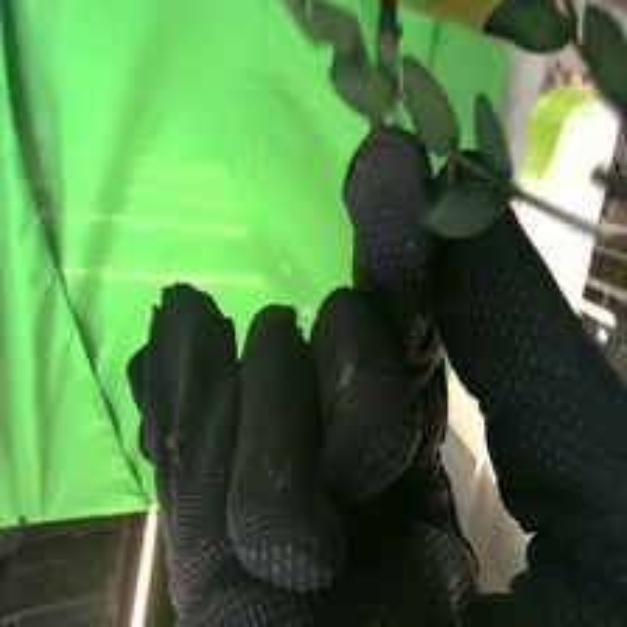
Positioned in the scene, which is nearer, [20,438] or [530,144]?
[20,438]

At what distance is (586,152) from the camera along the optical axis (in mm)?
2527

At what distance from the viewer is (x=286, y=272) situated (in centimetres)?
124.1

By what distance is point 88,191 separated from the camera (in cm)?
103.6

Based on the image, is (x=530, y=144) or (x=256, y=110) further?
(x=530, y=144)

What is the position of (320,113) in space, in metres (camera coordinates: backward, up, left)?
(-1.169, 0.413, -0.014)

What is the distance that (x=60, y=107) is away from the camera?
98.3 cm

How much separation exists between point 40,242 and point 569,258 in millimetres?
3475

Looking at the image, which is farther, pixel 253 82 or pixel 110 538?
pixel 110 538

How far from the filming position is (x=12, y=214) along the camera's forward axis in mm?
977

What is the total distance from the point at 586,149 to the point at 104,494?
344.7 centimetres

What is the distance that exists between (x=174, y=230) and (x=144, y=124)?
0.213 metres

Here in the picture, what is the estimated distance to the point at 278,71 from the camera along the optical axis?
1093mm

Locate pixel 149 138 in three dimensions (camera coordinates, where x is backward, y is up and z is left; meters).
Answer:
(-1.048, 0.325, 0.556)

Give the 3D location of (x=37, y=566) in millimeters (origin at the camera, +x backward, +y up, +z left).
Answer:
(-2129, -973, 1889)

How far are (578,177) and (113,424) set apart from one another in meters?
3.320

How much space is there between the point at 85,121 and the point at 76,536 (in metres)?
1.980

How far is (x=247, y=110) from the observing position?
1.087m

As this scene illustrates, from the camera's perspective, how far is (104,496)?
120.2 centimetres

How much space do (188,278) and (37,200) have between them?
471mm

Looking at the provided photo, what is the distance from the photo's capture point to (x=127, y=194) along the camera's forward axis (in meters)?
1.061
